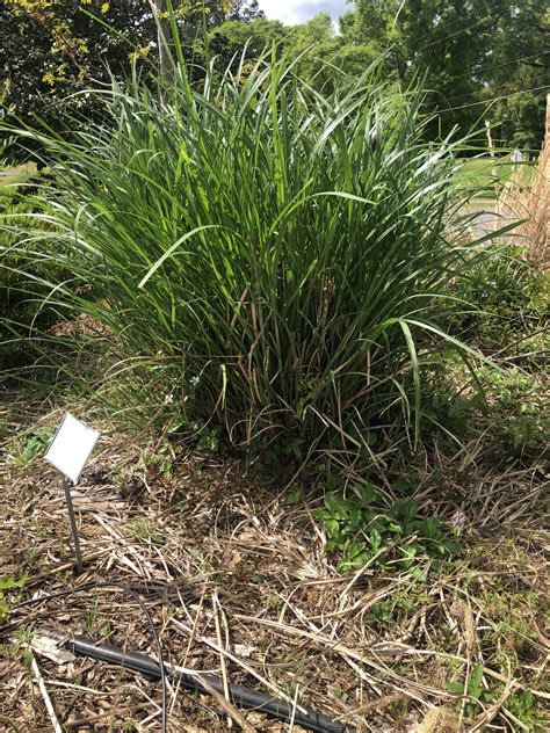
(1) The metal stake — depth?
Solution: I'd estimate 1.84 m.
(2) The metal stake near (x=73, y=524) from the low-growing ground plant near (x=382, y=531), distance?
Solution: 0.68 m or so.
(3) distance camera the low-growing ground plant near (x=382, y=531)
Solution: Roughly 1.92 m from the viewpoint.
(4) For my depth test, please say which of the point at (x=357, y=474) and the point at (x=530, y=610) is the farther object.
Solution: I think the point at (x=357, y=474).
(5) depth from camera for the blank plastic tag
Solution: About 1.83 m.
